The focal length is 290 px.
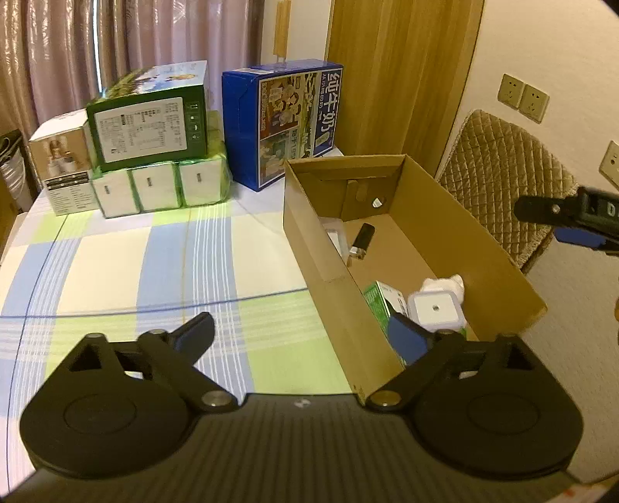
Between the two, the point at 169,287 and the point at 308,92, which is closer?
the point at 169,287

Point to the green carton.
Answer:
(377, 304)

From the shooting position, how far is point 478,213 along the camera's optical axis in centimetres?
73.7

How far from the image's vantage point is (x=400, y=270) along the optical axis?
1.451ft

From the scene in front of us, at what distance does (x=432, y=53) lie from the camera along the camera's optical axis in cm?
63.1

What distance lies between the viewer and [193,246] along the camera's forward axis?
43.9 cm

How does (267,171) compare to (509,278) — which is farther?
(267,171)

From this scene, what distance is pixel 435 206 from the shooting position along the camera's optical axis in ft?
1.343

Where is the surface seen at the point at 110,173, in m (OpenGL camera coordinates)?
(-0.328, 0.124, -0.405)

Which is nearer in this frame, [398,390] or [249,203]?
[398,390]

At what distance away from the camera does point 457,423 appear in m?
0.046

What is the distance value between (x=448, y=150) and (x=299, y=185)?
2.605 feet

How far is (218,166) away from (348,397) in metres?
0.466

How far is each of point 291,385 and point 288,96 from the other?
469 mm

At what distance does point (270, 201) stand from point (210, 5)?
3.891 feet

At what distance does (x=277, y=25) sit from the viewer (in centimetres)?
80.5

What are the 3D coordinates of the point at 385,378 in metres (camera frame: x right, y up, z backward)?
(0.070, -0.111, -0.216)

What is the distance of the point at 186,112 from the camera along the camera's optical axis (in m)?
0.389
